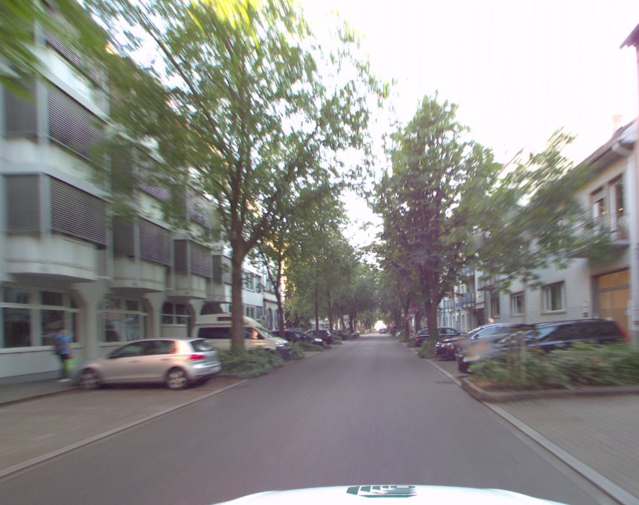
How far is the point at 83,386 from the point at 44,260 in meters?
3.98

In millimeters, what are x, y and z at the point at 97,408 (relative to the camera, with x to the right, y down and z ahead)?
(-4772, 3407, 9442)

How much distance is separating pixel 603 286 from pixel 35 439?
1872 centimetres

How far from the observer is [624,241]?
1349 cm

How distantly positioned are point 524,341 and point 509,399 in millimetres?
1955

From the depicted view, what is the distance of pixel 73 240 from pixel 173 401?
7812 mm

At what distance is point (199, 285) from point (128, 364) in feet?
39.8

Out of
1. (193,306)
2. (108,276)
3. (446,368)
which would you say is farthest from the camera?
(193,306)

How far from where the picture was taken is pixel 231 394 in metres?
10.8

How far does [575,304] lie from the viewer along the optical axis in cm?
1742

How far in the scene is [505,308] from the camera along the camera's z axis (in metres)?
27.9

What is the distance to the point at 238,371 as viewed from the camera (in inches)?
572

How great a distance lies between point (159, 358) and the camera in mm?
12343

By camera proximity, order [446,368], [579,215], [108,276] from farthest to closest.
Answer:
1. [108,276]
2. [446,368]
3. [579,215]

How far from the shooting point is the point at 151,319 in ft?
71.3

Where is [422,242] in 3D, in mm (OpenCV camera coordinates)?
(4891, -431, 19415)

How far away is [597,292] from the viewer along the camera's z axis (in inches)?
628

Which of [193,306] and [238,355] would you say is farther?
[193,306]

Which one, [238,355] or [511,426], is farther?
[238,355]

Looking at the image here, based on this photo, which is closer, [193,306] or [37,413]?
[37,413]

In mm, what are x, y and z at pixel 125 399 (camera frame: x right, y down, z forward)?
(-4664, 3601, 10513)

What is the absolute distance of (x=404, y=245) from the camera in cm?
2349

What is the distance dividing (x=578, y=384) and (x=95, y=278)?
1572 centimetres
